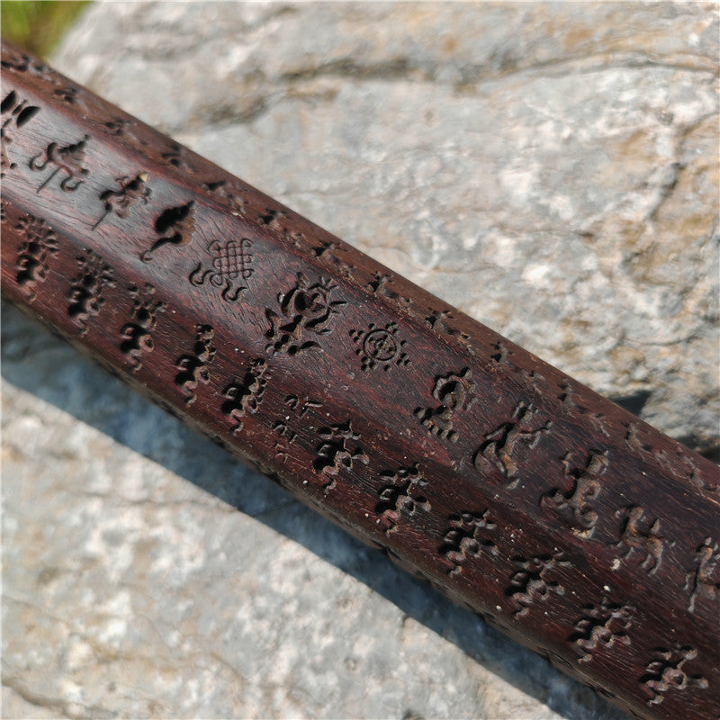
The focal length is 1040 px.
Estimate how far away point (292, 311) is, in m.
0.13
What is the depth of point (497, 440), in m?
0.13
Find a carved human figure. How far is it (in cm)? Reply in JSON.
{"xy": [579, 490], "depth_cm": 12.6}
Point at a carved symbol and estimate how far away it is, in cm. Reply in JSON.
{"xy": [508, 441], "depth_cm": 12.8}
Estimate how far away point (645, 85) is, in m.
0.15
